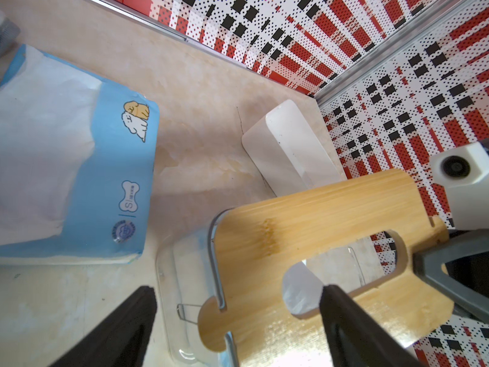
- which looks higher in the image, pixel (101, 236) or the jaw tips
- In the image, pixel (101, 236) appears higher than the jaw tips.
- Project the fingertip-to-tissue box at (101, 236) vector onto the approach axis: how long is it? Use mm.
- The fingertips would draw level with the tissue box after a forward move of 43 mm.
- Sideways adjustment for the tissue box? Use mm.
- To line the gripper up with the tissue box, it needs to move 88 mm to the left.
